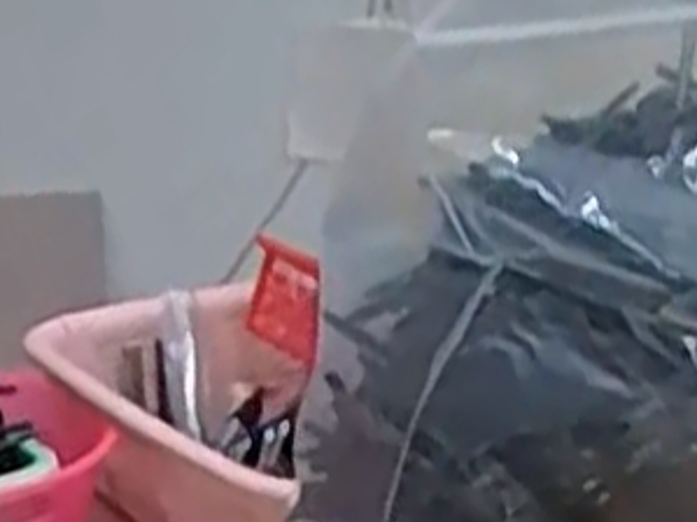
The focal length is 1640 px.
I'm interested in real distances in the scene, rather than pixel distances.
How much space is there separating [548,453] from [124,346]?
483 mm

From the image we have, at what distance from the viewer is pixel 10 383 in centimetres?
81.0

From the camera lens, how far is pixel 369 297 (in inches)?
20.67

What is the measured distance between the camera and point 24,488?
2.372 feet

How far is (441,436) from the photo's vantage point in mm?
473

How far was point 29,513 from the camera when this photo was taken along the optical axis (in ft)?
2.396

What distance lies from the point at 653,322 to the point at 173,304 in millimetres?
483

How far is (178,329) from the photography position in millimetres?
906

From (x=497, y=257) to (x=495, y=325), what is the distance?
22 mm

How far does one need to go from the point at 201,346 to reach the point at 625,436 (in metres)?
0.501

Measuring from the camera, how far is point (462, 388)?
1.561 ft

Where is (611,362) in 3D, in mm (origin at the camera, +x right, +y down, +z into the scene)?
(76, 29, 470)

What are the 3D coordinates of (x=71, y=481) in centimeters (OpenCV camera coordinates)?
(-12.3, 9.8, 73.8)

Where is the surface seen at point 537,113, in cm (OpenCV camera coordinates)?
(6.6, -5.2, 57.2)

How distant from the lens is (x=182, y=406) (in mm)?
963

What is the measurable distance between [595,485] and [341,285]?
10.8 cm

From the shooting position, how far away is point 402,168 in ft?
1.644
